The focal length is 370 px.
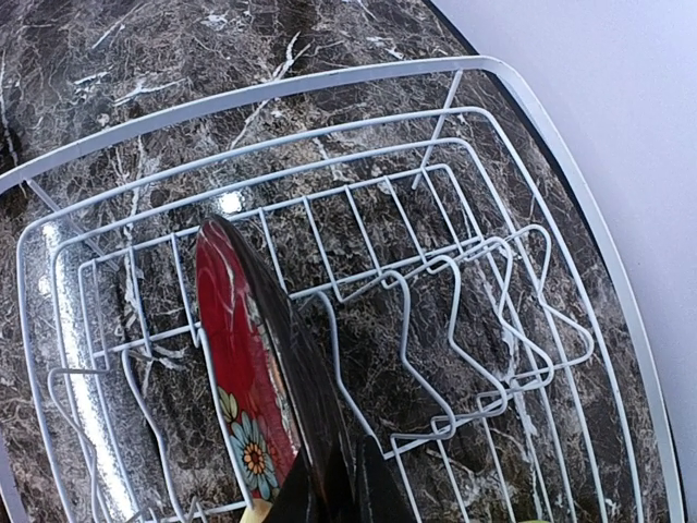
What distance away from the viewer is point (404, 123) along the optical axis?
300 mm

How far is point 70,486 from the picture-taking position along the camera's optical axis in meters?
0.18

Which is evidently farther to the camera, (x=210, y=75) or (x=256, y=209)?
(x=210, y=75)

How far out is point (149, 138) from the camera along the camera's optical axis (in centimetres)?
27.1

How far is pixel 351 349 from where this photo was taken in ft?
0.79

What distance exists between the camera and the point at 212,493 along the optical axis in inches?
7.86

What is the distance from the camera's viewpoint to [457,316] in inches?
10.00

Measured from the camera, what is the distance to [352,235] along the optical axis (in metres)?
0.26

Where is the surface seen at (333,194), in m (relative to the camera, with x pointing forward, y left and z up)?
(0.272, 0.003, 0.050)

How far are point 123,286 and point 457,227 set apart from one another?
25.0cm

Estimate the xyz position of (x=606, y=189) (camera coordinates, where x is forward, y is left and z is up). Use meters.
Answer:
(0.291, -0.257, 0.071)

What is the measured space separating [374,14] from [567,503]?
0.50 meters

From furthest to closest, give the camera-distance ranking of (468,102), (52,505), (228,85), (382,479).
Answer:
(468,102) → (228,85) → (52,505) → (382,479)

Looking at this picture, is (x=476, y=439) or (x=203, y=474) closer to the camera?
(x=203, y=474)

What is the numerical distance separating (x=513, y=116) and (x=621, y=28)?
0.465ft

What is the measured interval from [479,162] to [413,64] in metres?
0.14

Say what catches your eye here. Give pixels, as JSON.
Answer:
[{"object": "plate", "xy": [241, 372]}]

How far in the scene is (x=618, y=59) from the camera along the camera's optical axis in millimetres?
221
